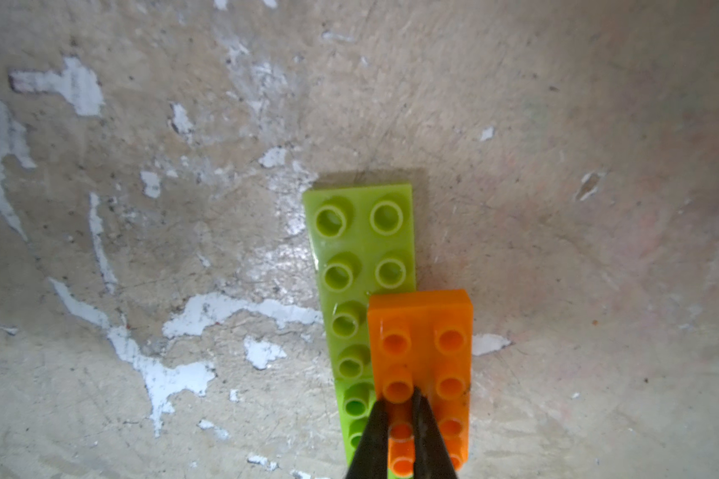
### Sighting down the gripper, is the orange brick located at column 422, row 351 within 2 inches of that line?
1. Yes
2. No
1

